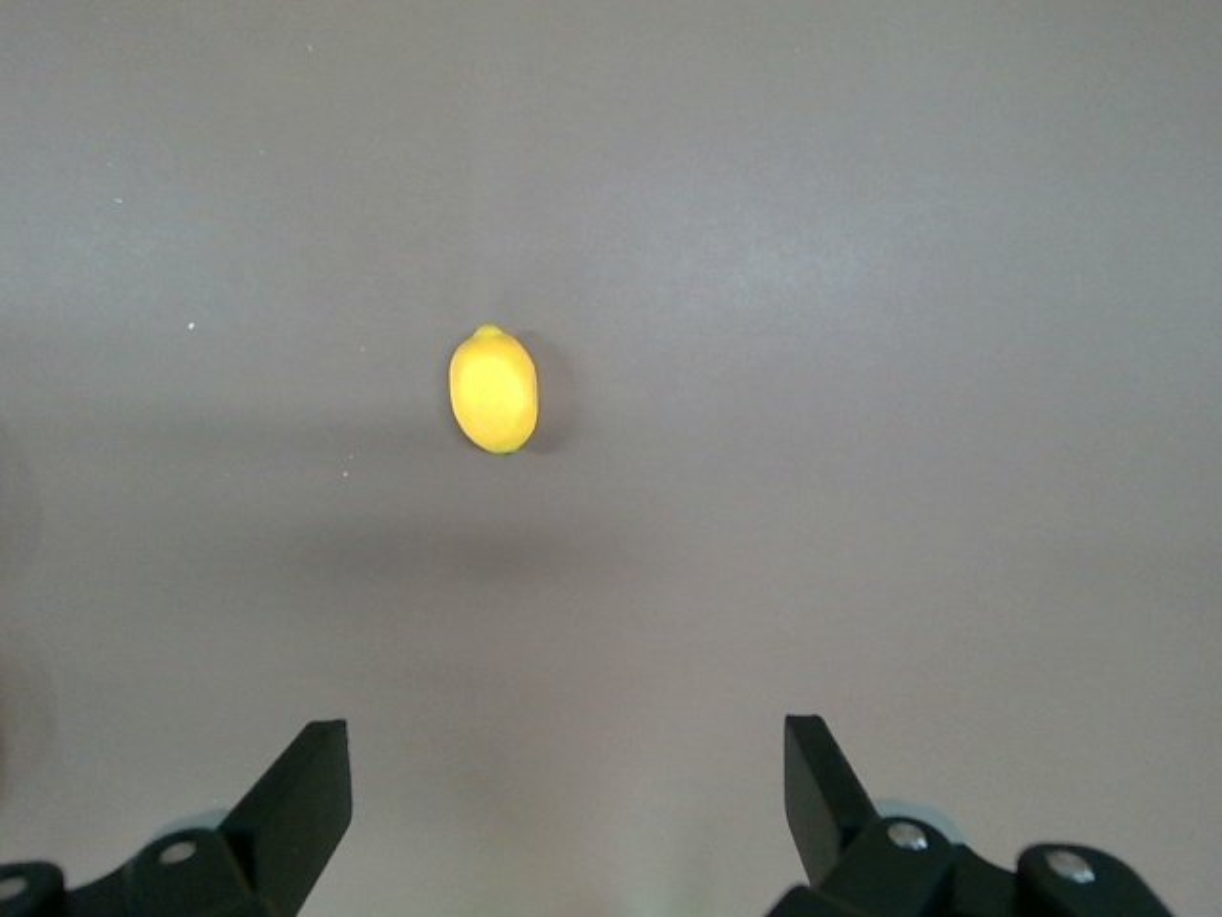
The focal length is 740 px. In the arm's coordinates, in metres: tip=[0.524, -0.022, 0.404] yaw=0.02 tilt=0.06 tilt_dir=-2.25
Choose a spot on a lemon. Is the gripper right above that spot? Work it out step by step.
Lemon: at (493, 386)
Spot straight below the gripper: (616, 454)
Gap right in the image ~ -0.082 m
Gap up in the image ~ 0.056 m
Image right, in the arm's axes = (cos(yaw), sin(yaw)) = (cos(0.02), sin(0.02)) = (1.000, 0.020)
Image up, in the arm's axes = (-sin(yaw), cos(yaw)) = (-0.020, 1.000)
Move = gap right * image right + gap up * image up = -0.082 * (1.000, 0.020) + 0.056 * (-0.020, 1.000) = (-0.083, 0.054) m
Target = tip + move = (0.524, -0.022) + (-0.083, 0.054) = (0.441, 0.032) m
Length of the move = sqrt((-0.083)**2 + 0.054**2) = 0.099 m
Lined up (within 0.02 m)? 0.099 >= 0.02, so no
